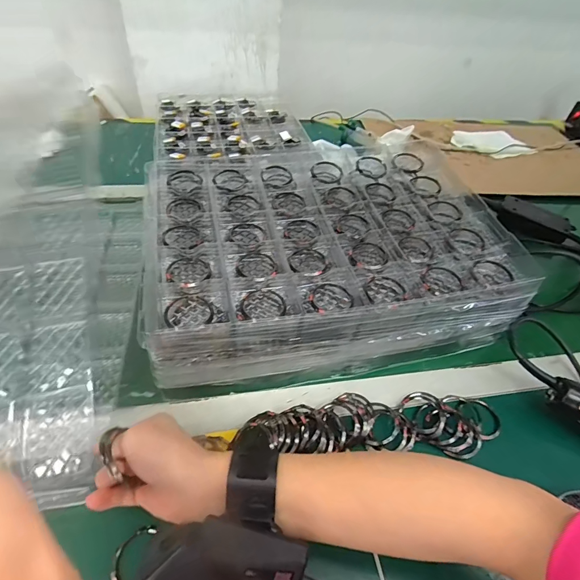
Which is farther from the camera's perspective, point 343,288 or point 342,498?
point 343,288

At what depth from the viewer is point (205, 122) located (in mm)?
802

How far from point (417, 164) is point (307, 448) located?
457 millimetres

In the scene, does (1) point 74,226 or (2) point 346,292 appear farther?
(1) point 74,226

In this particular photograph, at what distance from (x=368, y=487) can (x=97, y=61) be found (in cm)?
184.8

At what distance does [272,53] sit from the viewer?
4.401 ft

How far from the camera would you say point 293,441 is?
14.23 inches

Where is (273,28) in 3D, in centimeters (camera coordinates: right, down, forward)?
(-5.8, -90.9, 128.8)

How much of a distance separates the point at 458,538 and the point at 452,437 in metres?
0.167

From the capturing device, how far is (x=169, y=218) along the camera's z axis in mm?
465

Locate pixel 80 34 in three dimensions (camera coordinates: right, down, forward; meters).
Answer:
(-0.811, -0.992, 1.441)

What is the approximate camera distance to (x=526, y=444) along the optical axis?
16.87 inches

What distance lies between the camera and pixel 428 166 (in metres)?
0.585

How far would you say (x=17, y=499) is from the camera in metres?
0.172

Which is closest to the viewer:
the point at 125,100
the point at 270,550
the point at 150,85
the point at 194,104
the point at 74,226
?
the point at 270,550

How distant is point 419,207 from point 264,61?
113.9cm

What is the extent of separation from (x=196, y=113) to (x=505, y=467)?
858 mm

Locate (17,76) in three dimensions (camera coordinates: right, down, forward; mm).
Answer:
(-1217, -953, 1660)

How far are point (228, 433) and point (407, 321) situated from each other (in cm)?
22.6

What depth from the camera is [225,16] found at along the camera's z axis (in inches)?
48.21

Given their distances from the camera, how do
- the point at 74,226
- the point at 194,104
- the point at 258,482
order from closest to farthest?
the point at 258,482 < the point at 74,226 < the point at 194,104

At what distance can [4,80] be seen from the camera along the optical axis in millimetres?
1649

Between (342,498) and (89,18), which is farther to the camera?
(89,18)
